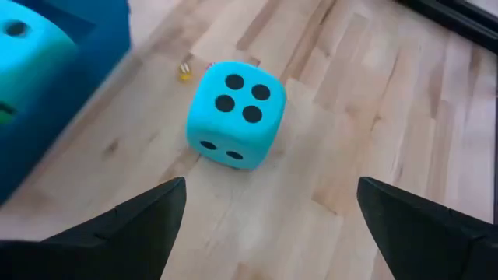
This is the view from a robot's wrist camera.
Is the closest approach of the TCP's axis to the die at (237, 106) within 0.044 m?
Yes.
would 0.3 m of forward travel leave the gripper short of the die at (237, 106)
No.
